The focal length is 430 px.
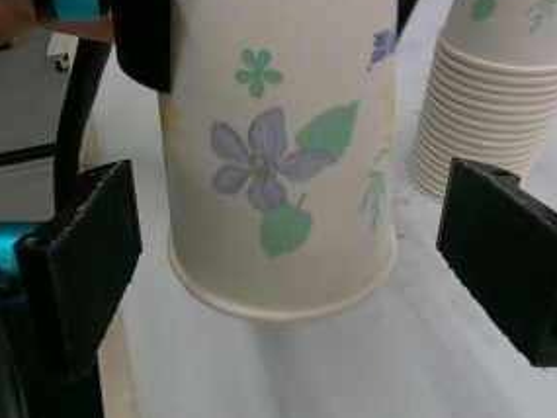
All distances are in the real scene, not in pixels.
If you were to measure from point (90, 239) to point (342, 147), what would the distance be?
0.055 meters

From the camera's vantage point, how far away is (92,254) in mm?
84

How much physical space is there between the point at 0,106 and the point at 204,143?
197.2 centimetres

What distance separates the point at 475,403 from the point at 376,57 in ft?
0.542

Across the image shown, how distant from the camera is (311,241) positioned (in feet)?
0.325

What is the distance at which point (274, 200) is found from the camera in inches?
3.68

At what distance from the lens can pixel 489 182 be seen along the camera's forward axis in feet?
0.311

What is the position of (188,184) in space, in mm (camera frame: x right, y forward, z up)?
(-21, 100, 6)

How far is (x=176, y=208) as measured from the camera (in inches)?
4.28

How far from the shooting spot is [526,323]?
3.32 inches

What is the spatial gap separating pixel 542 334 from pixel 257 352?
5.75 inches

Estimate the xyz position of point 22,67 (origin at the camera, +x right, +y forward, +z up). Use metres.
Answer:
(-1.205, 1.922, 0.667)

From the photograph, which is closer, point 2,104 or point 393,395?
point 393,395

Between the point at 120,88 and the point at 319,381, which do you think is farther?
the point at 120,88

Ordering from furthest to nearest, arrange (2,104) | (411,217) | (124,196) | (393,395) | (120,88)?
(2,104) → (120,88) → (411,217) → (393,395) → (124,196)

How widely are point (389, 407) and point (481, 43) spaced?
0.177m

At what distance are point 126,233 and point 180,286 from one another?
0.138 meters

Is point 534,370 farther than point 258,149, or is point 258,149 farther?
point 534,370

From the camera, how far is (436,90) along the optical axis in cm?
24.8

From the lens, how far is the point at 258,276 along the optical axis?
10.3cm

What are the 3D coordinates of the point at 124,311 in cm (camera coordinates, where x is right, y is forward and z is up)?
(-8.3, 22.4, -5.5)

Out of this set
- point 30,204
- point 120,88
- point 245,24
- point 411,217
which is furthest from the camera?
point 30,204

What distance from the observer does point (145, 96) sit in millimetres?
394
